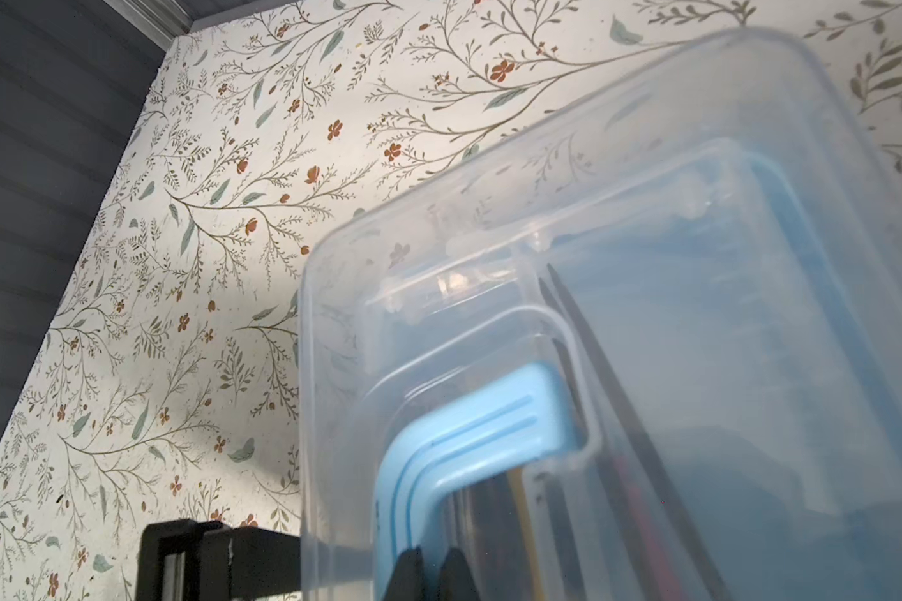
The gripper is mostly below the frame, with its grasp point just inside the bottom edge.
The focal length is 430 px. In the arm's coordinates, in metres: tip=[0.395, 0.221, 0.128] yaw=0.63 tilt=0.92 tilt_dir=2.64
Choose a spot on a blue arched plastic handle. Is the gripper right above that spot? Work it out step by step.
Blue arched plastic handle: at (480, 422)
Where the gripper would land: (558, 531)
Error right in the picture ≈ 0.015 m, after correcting for the viewing angle (in raw pixels, the point is left of the landing spot)
Error up in the picture ≈ 0.030 m
Picture right, in the arm's axes = (cos(yaw), sin(yaw)) = (cos(0.63), sin(0.63)) = (0.808, 0.589)
Picture up, in the arm's axes = (-sin(yaw), cos(yaw)) = (-0.589, 0.808)
Move = error right * picture right + error up * picture up = 0.015 * (0.808, 0.589) + 0.030 * (-0.589, 0.808) = (-0.006, 0.033) m
Goal = tip + move = (0.395, 0.221) + (-0.006, 0.033) = (0.389, 0.254) m
Length of the move = sqrt((-0.006)^2 + 0.033^2) = 0.034 m
Lined up (within 0.02 m)? 0.034 >= 0.02, so no
